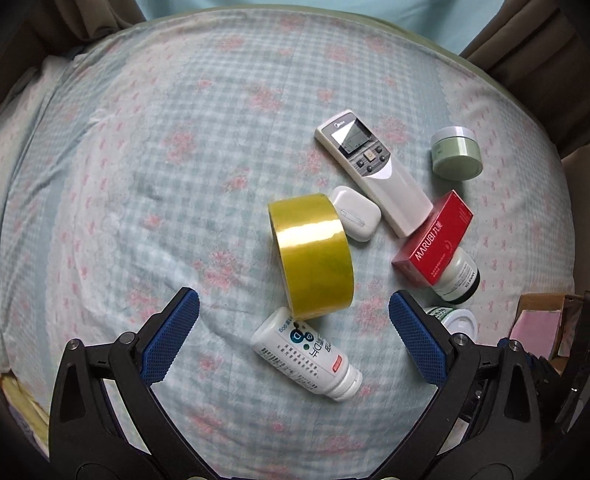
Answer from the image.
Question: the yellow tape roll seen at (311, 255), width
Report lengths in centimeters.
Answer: 4.2 cm or so.

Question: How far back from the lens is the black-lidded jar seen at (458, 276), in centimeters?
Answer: About 18.0 cm.

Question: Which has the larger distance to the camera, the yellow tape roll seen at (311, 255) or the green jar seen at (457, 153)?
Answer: The green jar is the farther one.

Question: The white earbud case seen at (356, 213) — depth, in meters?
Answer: About 0.216 m.

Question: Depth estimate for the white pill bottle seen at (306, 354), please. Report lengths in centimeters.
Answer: The camera is 16.2 cm from the white pill bottle seen at (306, 354).

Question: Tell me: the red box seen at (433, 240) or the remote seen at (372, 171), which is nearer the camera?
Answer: The closer one is the red box.

